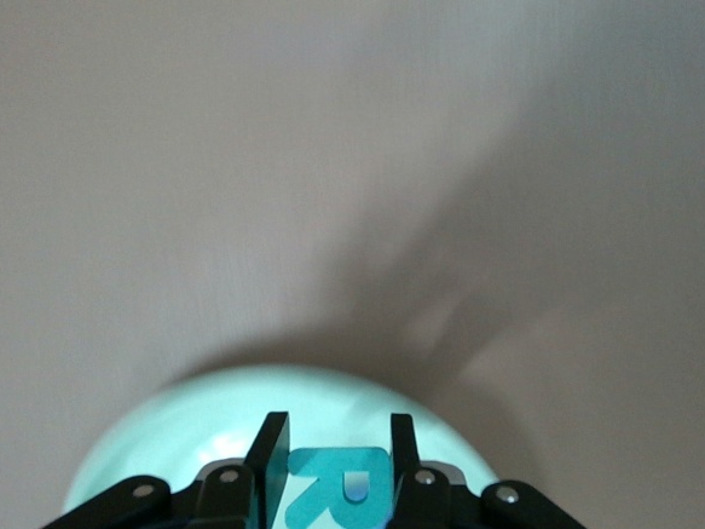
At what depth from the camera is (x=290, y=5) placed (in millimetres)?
177

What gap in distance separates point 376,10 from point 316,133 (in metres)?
0.050

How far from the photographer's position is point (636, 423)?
0.621 feet

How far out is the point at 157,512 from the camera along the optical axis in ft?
0.347

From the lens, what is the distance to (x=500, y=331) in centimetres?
18.9

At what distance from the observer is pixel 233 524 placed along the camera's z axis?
0.090 m

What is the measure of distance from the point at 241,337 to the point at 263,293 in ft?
0.071

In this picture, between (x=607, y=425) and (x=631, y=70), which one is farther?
(x=607, y=425)

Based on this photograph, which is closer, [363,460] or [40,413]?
[363,460]

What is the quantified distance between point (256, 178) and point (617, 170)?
0.139 meters

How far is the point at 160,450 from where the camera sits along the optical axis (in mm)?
199

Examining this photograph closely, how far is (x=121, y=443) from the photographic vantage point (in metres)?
0.189

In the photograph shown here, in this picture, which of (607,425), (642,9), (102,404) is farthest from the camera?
(102,404)

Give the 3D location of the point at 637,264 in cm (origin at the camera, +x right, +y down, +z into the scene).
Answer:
(11.2, 0.0, 17.9)

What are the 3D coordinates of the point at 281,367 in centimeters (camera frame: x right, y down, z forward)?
(-3.0, 4.4, 20.1)

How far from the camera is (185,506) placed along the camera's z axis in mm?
111

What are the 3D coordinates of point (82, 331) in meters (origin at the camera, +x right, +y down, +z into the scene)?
(-0.118, 0.029, 0.208)

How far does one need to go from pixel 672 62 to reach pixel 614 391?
0.420 feet

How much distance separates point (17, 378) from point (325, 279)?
5.92 inches

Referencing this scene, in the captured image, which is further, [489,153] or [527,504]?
[489,153]

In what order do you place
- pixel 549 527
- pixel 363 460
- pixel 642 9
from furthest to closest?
pixel 642 9 > pixel 363 460 > pixel 549 527

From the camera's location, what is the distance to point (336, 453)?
5.66 inches

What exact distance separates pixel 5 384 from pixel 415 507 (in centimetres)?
20.8
